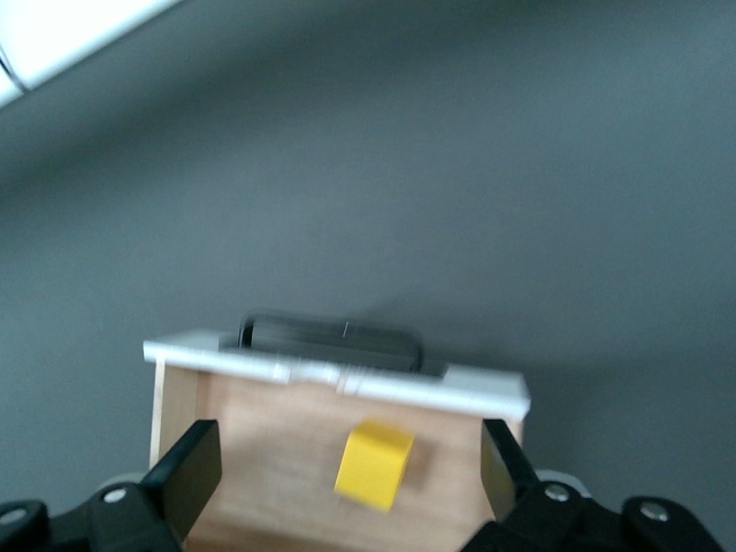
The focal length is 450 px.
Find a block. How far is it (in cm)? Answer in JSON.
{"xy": [374, 464], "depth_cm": 37.3}
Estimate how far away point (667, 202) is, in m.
0.44
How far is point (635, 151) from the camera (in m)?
0.44
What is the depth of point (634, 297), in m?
0.45
